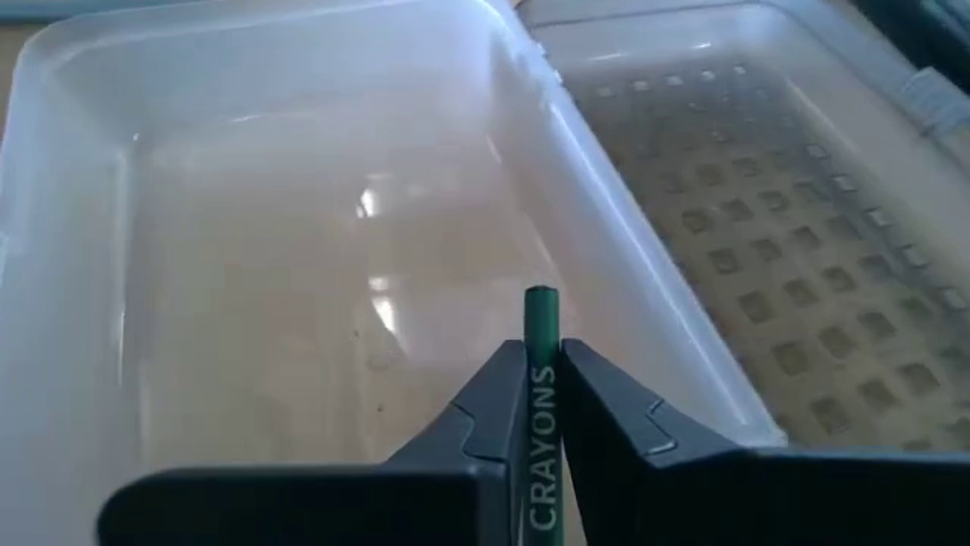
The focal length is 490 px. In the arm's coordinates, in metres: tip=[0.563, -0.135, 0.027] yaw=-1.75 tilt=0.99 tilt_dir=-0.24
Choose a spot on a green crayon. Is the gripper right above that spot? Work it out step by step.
Green crayon: pixel (541, 398)
Spot straight below the gripper: (539, 358)
Error right in the picture: about -0.003 m
Error up in the picture: about -0.014 m
Picture right, in the arm's axes = (cos(yaw), sin(yaw)) = (cos(-1.75), sin(-1.75)) = (-0.178, -0.984)
Picture up, in the arm's axes = (-sin(yaw), cos(yaw)) = (0.984, -0.178)
Move = error right * picture right + error up * picture up = -0.003 * (-0.178, -0.984) + (-0.014) * (0.984, -0.178) = (-0.013, 0.005) m
Target = tip + move = (0.563, -0.135) + (-0.013, 0.005) = (0.550, -0.130) m
Distance to move = sqrt((-0.013)^2 + 0.005^2) = 0.014 m
Lined up (within 0.02 m)? 0.014 < 0.02, so yes
